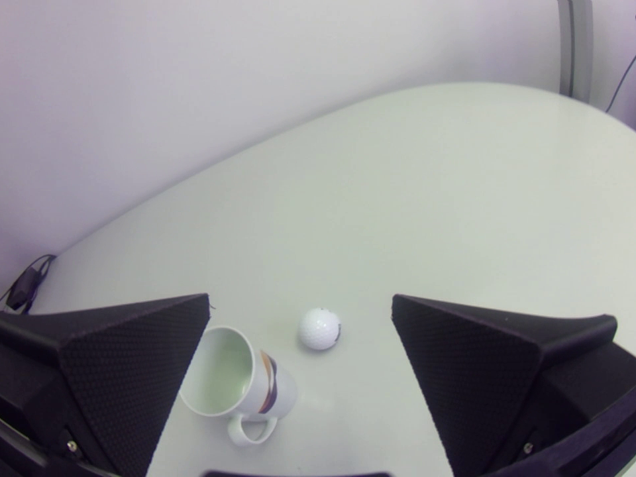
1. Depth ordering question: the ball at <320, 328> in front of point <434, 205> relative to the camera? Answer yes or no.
Yes.
